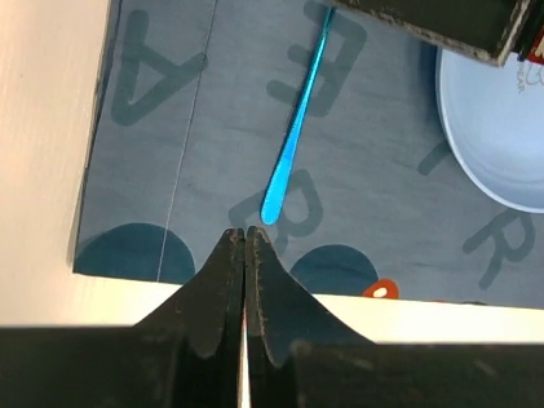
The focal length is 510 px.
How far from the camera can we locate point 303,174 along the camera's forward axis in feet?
1.009

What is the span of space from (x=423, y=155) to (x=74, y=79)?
0.217 metres

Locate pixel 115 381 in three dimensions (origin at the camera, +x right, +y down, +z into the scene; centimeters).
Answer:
(-1.0, 1.1, 3.2)

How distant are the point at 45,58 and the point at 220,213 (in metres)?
0.127

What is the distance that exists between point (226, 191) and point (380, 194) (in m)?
0.102

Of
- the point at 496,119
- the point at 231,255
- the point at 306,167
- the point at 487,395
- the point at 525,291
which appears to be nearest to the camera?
the point at 487,395

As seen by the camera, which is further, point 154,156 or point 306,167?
point 306,167

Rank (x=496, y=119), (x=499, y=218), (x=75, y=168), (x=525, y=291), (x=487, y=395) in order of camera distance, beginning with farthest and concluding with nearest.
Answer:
(x=525, y=291), (x=499, y=218), (x=496, y=119), (x=75, y=168), (x=487, y=395)

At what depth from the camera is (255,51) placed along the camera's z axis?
274mm

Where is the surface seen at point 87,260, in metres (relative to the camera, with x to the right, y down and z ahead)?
(-0.105, 0.032, 0.282)

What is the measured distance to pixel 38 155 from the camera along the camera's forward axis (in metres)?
0.259

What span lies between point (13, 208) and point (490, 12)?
0.799ft

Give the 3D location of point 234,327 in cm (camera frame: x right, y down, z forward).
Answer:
(-0.6, 2.0, 8.3)

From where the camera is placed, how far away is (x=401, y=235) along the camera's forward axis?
0.344 meters

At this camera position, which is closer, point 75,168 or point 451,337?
point 451,337

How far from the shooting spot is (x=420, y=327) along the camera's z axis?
377 mm

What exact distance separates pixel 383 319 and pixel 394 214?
0.079 metres

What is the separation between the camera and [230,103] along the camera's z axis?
279mm

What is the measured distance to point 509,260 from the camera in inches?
14.96

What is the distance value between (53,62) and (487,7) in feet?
0.655

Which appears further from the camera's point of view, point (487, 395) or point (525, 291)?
point (525, 291)

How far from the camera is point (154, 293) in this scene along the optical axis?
0.304 meters

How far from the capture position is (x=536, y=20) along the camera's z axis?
0.627ft
